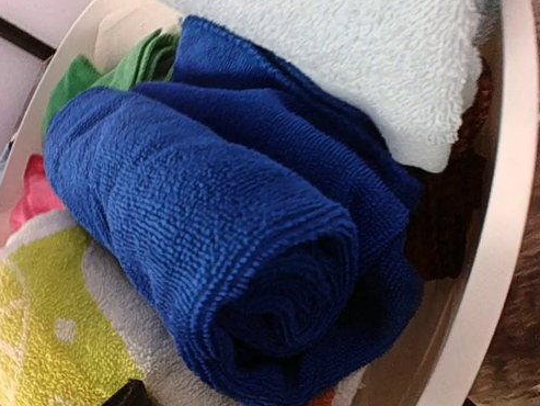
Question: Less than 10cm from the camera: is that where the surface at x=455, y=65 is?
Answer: Yep

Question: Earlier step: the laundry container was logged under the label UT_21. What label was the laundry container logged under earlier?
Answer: It was logged under the label UT_21.

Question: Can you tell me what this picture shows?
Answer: A pale, curved-rim container holds several cloths and towels in different colours, including blue, white, green and a yellow-and-grey patterned one.

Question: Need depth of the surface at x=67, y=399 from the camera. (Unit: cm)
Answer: Approx. 8.6cm

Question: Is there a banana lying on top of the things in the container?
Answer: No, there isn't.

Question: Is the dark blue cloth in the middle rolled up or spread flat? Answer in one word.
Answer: Rolled

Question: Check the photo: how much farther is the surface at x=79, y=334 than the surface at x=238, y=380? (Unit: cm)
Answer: Approx. 2.2cm

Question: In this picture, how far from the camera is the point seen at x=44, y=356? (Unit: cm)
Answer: Approx. 9.1cm

